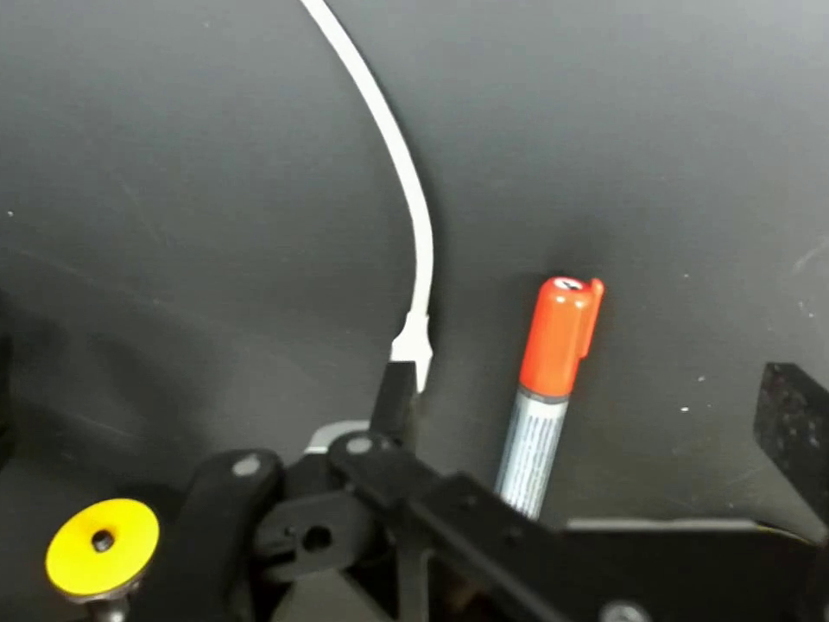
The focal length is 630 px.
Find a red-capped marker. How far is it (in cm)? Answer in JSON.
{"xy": [568, 305], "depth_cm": 19.7}
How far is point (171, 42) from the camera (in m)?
0.186
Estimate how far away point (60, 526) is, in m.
0.258
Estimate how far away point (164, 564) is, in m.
0.085
